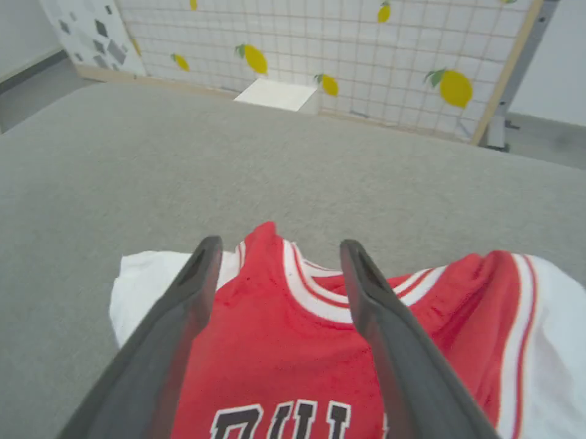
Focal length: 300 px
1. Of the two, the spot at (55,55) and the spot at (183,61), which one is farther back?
the spot at (55,55)
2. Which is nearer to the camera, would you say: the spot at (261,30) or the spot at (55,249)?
the spot at (55,249)
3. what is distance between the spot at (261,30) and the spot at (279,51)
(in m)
approx. 0.078 m
